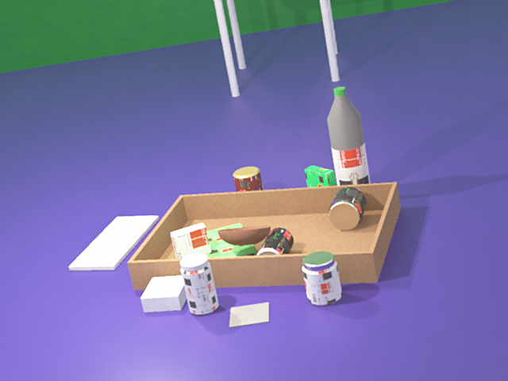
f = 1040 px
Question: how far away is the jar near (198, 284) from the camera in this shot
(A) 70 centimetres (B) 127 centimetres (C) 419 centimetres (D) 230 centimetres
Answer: (D) 230 centimetres

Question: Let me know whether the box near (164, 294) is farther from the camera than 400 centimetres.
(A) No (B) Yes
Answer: (A) No

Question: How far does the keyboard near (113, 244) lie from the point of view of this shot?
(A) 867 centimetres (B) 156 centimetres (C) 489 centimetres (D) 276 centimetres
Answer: (D) 276 centimetres

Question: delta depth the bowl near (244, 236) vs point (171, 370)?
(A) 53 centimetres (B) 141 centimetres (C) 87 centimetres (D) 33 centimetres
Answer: (D) 33 centimetres

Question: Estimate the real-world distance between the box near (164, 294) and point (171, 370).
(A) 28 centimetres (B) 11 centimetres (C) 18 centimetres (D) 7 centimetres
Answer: (A) 28 centimetres

